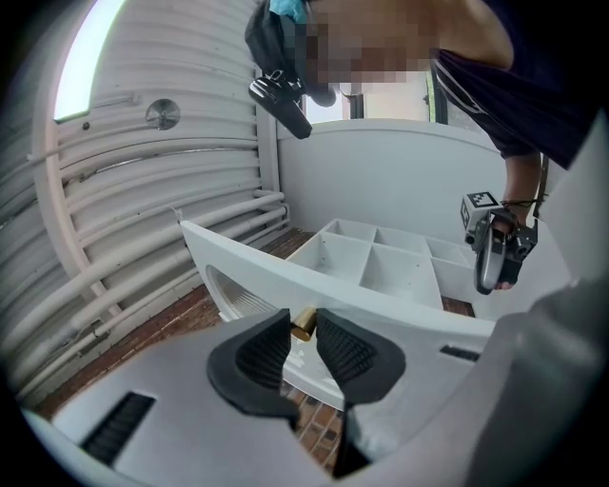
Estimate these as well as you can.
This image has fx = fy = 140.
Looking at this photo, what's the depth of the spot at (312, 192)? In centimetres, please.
It's 146.3cm away.
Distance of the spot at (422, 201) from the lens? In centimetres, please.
Approximately 95.1cm.
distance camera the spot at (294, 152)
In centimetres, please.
Somewhere near 137.7cm.
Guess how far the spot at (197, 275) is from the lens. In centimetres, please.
I'd estimate 87.4cm.
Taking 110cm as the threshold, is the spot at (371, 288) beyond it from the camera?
no
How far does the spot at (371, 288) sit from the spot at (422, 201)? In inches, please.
Looks like 33.6in.
